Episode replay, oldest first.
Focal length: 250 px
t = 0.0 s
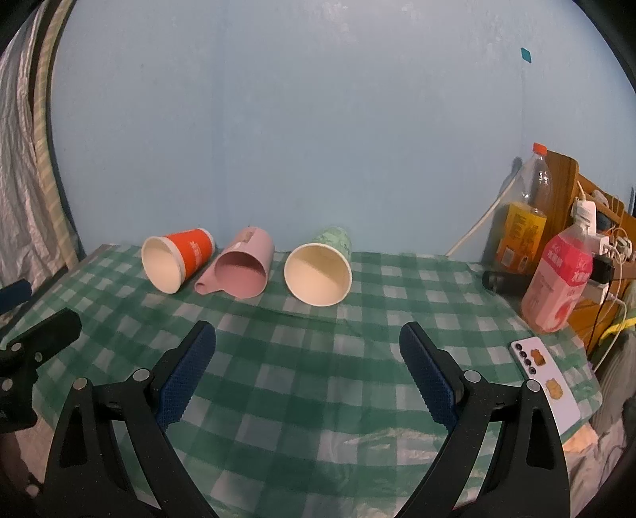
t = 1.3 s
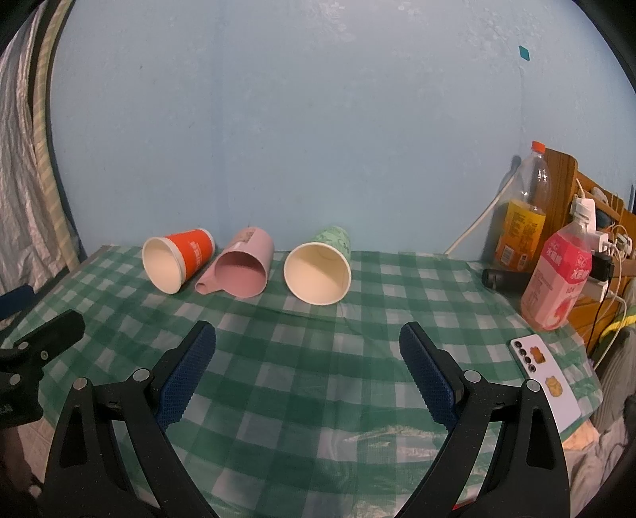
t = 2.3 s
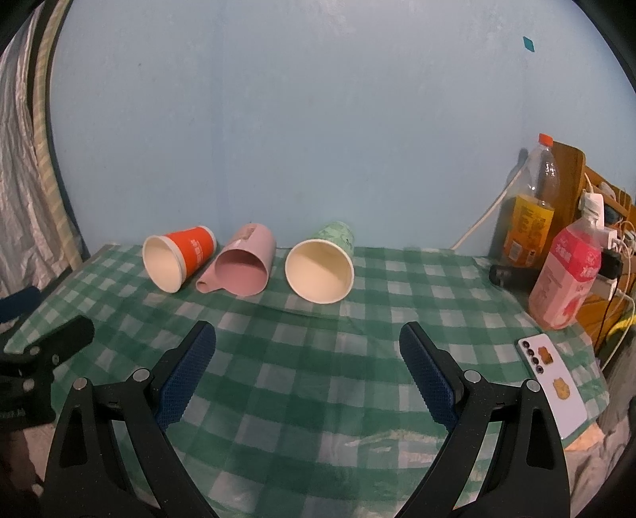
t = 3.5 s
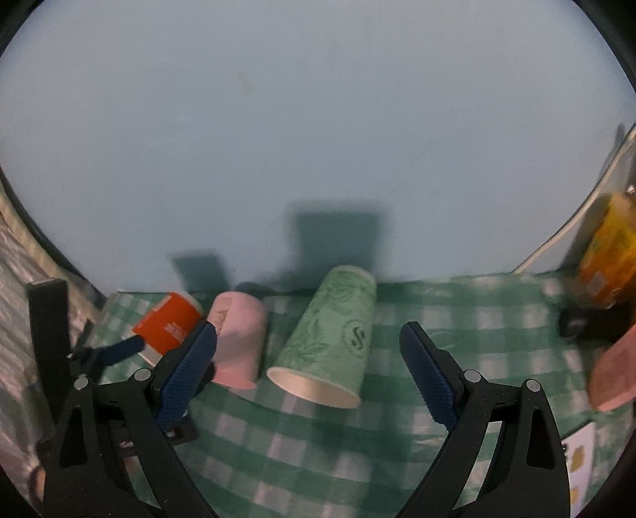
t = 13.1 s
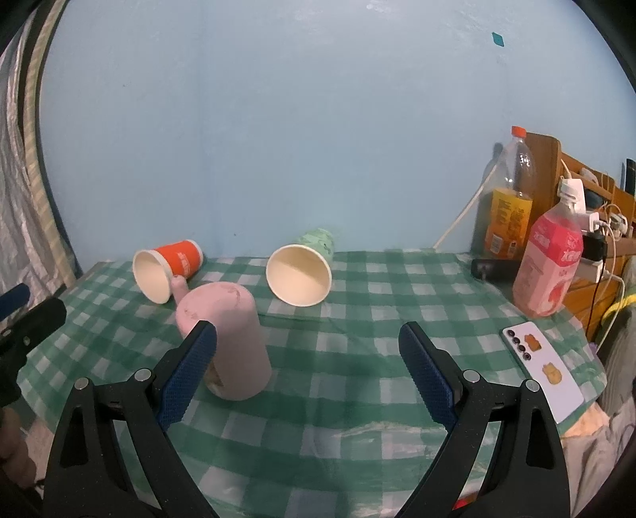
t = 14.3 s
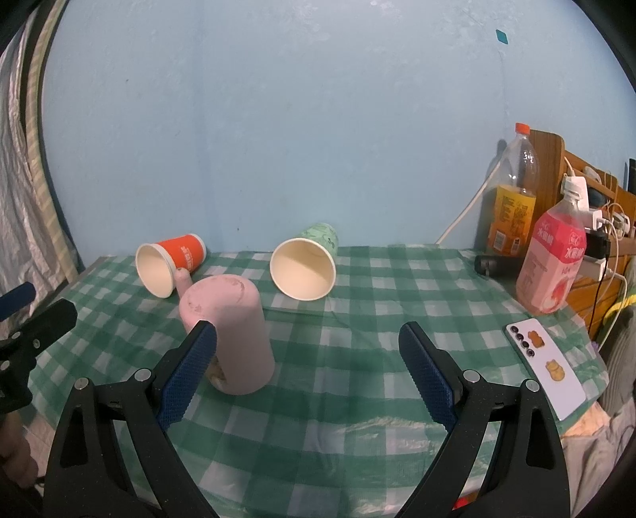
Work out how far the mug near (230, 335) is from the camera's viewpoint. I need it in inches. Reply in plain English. It's 6.6 inches away.
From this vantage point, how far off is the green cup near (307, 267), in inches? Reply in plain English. Roughly 14.6 inches from the viewpoint.
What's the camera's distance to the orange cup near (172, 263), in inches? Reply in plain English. I'd estimate 12.4 inches.
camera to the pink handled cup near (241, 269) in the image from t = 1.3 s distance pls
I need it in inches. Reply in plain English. 14.0 inches from the camera.
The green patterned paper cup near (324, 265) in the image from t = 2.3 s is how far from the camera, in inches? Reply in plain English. Close to 14.1 inches.
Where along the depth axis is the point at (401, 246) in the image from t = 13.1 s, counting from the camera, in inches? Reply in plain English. It's about 17.4 inches away.
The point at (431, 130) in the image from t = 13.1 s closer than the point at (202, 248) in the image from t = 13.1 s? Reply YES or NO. YES
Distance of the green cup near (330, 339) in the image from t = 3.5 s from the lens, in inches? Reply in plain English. The camera is 7.4 inches from the green cup near (330, 339) in the image from t = 3.5 s.
